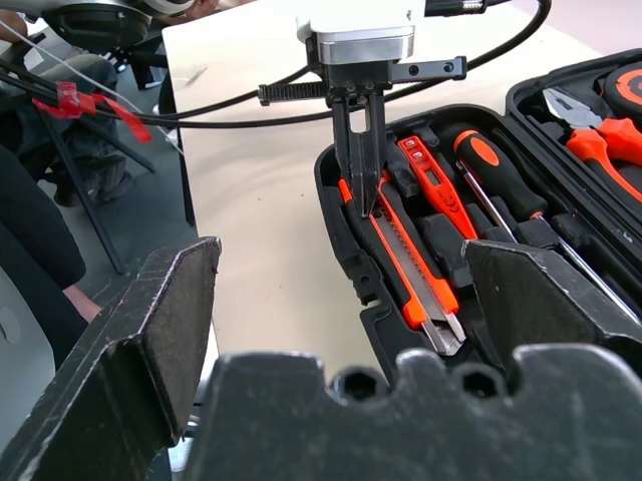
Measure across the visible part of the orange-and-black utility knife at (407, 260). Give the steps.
True size ≈ 2.8 cm
Edges: (385, 273), (426, 251)
Size in pixels = √((426 - 385)² + (273 - 251)²) = 47 px
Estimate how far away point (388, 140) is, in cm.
29.1
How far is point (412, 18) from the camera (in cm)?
18.7
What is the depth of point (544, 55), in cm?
36.3
